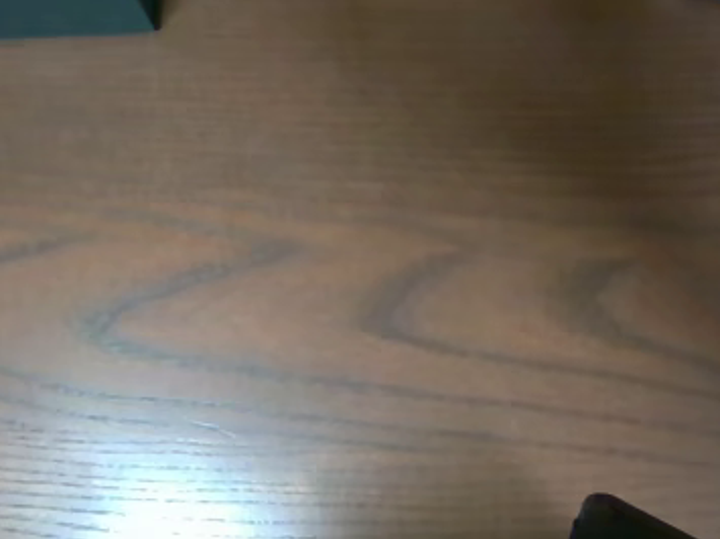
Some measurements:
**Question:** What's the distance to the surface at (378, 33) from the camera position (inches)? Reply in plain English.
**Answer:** Measured from the camera, the surface at (378, 33) is 13.1 in away.

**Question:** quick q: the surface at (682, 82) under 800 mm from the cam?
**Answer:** yes

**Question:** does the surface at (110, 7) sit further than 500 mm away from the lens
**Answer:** no

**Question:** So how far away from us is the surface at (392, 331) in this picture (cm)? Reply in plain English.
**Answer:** In this image, the depth of the surface at (392, 331) is roughly 32.4 cm.

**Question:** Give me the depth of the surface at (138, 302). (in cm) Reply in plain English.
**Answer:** The distance from the camera to the surface at (138, 302) is 31.3 cm.

